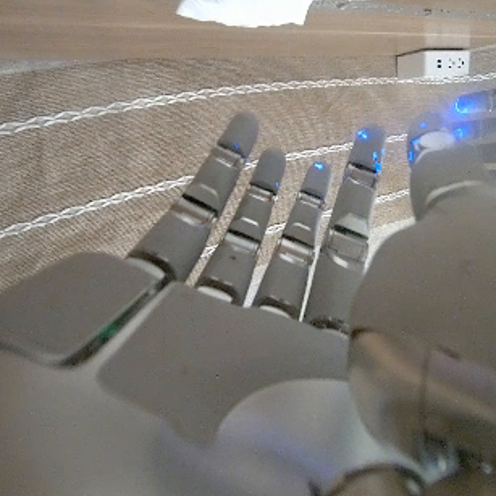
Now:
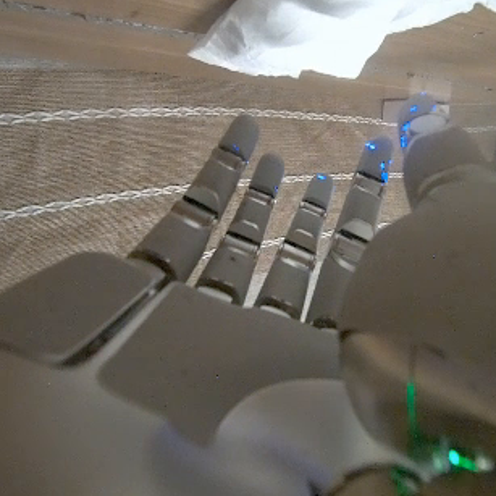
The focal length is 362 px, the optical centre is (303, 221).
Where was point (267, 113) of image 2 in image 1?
[275, 87]
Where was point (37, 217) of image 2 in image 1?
[54, 225]
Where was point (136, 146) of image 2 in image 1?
[144, 139]
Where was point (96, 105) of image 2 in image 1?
[97, 102]
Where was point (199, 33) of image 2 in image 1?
out of view
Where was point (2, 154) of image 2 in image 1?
[10, 165]
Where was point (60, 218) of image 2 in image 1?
[77, 224]
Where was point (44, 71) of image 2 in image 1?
[39, 73]
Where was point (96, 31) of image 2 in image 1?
[75, 5]
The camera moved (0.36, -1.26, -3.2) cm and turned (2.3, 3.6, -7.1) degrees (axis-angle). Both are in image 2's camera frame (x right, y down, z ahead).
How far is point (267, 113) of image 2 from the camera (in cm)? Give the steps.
Match in image 1: (275, 87)
Lens distortion: small, but non-square pixels can throw off triangulation
Depth by eye: about 60.5 cm
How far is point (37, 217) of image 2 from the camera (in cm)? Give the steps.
Match in image 1: (54, 225)
Lens distortion: small
With the camera's turn undone = (54, 225) rotated by (-2.3, -3.6, 7.1) degrees = (20, 206)
Disparity in x = 20 - 37 = -17 px
Pixels from centre = 20 - 303 = -283 px
Depth = (focal length * move right - pixels from centre * move ahead) / disparity = (362 * 0.36 - (-283) * (-3.2)) / (-17) = (130.32 - 905.6) / (-17) = -775.28 / (-17) = 45.6 cm
